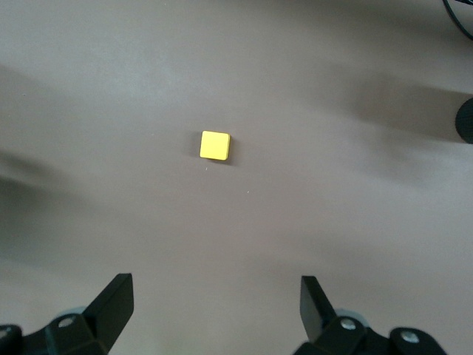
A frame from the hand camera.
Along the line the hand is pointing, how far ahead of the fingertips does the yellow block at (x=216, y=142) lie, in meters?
approximately 0.385 meters
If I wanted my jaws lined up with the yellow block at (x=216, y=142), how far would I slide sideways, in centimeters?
left by 2.7 centimeters
